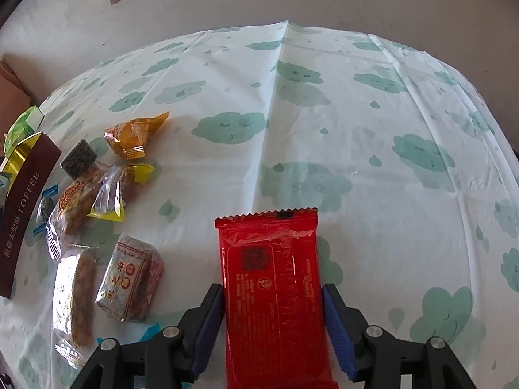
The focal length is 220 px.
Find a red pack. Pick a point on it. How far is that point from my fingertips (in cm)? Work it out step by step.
Where the fingertips would meet: pixel (273, 290), depth ≈ 12.9 cm
Red pack: pixel (276, 305), depth ≈ 10.8 cm
Ahead = object depth - fingertip depth = 10.8 - 12.9 = -2.1 cm
Right of the fingertips ≈ 0.1 cm
Down from the fingertips ≈ 0.2 cm
Straight-line distance = sqrt(ahead^2 + right^2 + down^2) = sqrt((-2.1)^2 + 0.1^2 + 0.2^2) = 2.1 cm
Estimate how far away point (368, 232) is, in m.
0.140
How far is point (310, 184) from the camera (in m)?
0.156
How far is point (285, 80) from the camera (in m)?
0.212
